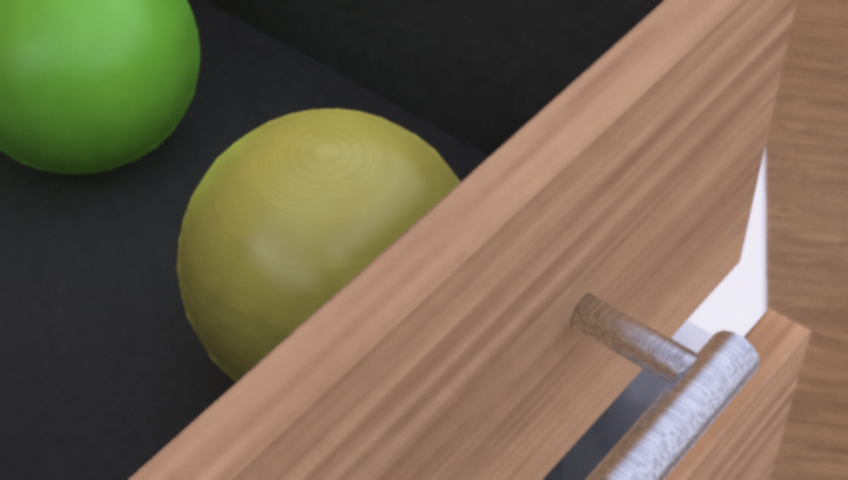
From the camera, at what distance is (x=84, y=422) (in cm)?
37.1

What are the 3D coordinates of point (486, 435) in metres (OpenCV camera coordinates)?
(0.012, 0.038, 0.321)

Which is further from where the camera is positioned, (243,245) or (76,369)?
(76,369)

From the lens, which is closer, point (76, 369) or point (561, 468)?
point (76, 369)

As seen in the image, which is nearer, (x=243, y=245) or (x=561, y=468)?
(x=243, y=245)

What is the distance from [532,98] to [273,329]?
0.356 feet

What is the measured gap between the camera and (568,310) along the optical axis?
0.324 m

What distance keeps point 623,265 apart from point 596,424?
143 millimetres

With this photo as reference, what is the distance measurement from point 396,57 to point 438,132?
2.3 cm

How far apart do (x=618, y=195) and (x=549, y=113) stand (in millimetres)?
29

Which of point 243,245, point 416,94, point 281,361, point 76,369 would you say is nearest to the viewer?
point 281,361

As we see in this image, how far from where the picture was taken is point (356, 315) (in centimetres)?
26.4

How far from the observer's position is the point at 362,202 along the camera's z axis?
330mm

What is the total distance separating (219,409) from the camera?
0.822 ft

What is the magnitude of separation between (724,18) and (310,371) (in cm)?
11.7

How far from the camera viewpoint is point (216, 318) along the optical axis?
0.338 m

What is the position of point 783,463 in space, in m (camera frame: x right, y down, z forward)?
(0.389, 0.242, 1.773)

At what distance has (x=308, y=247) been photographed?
32.6 cm

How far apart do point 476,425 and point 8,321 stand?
0.442 feet

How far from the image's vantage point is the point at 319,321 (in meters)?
0.263

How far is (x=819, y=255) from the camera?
1.984 m

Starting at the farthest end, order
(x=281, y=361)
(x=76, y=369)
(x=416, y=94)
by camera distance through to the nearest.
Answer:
(x=416, y=94) > (x=76, y=369) > (x=281, y=361)

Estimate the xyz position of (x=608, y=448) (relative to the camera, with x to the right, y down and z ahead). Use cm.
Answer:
(5.4, 6.0, 47.6)
